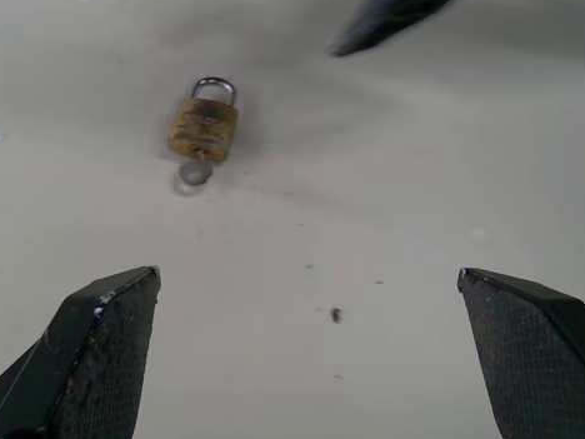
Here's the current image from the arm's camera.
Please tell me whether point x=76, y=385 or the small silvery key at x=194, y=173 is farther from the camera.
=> The small silvery key at x=194, y=173 is more distant.
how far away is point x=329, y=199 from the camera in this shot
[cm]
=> I'd say 18 centimeters.
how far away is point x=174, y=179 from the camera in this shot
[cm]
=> Close to 17 centimeters.
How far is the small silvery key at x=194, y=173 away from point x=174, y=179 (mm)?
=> Estimated: 8 millimeters.
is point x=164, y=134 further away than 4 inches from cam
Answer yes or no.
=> Yes
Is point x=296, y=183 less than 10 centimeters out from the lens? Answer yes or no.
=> No
